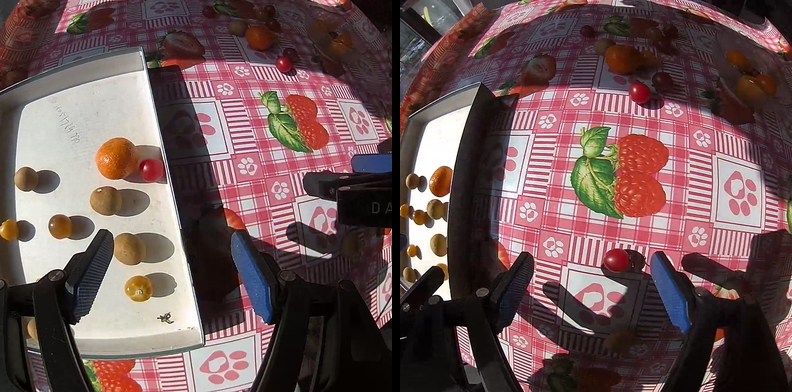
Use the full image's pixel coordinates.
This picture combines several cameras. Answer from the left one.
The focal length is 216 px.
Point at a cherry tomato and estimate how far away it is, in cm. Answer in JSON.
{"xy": [152, 169], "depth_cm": 18.1}
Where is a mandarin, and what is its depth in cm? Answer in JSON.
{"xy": [117, 158], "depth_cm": 16.7}
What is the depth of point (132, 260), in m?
0.156
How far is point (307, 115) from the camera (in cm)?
21.8
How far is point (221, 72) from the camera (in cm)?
23.5
